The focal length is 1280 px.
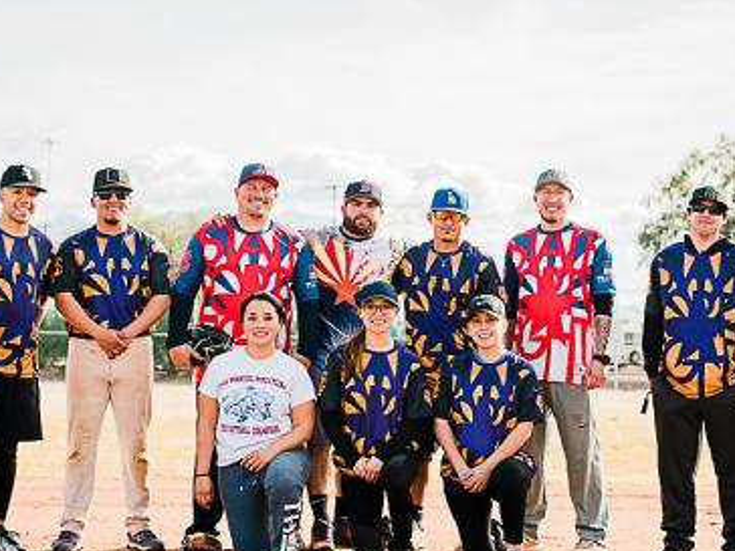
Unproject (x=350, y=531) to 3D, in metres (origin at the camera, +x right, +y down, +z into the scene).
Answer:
(-0.11, 1.58, 7.81)

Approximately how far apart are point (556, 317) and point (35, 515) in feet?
14.1

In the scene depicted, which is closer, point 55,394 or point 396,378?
point 396,378

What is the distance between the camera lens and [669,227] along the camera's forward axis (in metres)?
47.5

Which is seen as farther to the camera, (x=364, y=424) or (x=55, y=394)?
(x=55, y=394)

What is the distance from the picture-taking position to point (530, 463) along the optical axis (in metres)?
7.24

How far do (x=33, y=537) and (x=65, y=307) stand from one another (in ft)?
5.78

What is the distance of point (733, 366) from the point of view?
7494 mm

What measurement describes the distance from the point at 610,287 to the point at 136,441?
3.08 meters

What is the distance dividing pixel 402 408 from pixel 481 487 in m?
0.63

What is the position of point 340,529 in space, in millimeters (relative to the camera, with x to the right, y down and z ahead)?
(-172, 1600, 7992)

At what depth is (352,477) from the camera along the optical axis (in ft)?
23.8

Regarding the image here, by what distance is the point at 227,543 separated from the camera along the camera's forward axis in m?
8.41

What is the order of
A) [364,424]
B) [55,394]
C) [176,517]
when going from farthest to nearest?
[55,394] > [176,517] > [364,424]

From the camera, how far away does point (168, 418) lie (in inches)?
856

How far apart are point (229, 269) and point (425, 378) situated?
137 centimetres

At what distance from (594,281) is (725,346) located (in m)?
0.88

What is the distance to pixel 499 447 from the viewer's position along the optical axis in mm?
7143

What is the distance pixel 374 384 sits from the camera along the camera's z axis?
23.8 ft

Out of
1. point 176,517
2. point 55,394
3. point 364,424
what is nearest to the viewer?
point 364,424

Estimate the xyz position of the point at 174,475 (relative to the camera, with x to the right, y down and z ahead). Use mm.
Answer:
(-1990, 2063, 13148)

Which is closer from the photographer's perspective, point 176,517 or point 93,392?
point 93,392

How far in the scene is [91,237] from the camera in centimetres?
787
